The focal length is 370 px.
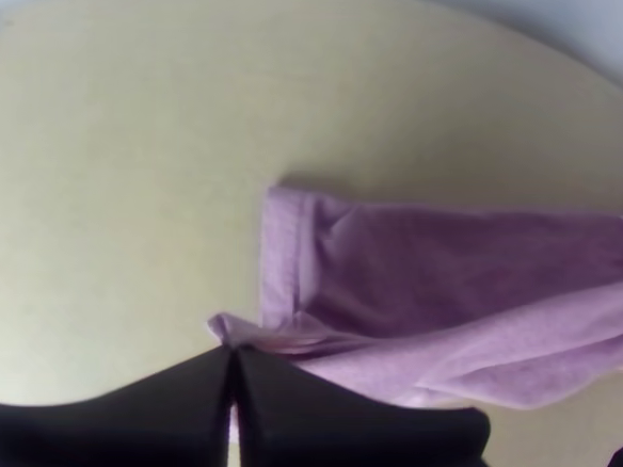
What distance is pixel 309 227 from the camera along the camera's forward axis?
0.23m

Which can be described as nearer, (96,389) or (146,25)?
(96,389)

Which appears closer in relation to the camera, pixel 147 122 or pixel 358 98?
pixel 147 122

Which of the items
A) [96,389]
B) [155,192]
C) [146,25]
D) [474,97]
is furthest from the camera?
[474,97]

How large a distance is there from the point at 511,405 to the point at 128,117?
36.2cm

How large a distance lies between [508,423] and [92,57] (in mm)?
455

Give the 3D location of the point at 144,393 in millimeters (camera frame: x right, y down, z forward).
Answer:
(-29, 29, 57)

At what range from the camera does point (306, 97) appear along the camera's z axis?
26.8 cm

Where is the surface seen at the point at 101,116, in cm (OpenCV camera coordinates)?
(-15.3, -9.2, 23.5)

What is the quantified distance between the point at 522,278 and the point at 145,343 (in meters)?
0.27

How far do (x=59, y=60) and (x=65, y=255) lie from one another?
18.5 centimetres

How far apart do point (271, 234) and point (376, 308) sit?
79 millimetres

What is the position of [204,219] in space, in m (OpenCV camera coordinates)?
(-0.068, -0.010, 0.229)

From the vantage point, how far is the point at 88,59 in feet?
0.81

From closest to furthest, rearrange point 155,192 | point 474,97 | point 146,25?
point 155,192 < point 146,25 < point 474,97

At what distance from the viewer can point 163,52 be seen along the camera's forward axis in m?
0.26

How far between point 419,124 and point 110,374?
29.1 cm

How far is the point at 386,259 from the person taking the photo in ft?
0.74

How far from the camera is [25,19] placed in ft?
0.82

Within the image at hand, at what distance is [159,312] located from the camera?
0.21 metres

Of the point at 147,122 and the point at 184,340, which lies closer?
the point at 184,340

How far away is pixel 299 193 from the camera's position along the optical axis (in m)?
0.23

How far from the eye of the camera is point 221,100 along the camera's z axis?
10.03 inches
